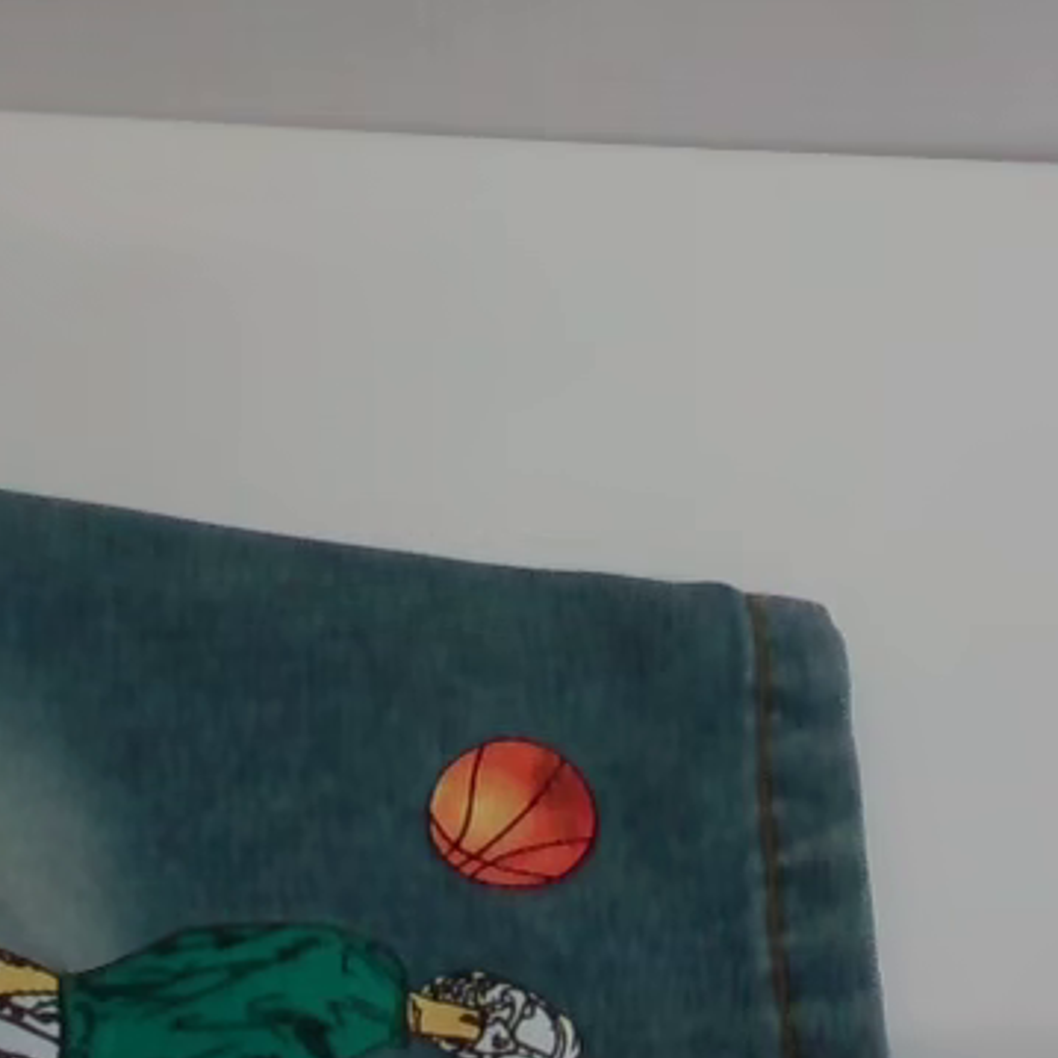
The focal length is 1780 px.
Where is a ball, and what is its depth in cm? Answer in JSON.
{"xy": [511, 811], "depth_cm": 28.7}
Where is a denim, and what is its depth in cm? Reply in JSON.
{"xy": [66, 732], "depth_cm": 28.9}
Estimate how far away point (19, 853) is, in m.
0.277
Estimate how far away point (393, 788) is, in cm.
28.9
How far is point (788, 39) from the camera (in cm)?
37.6
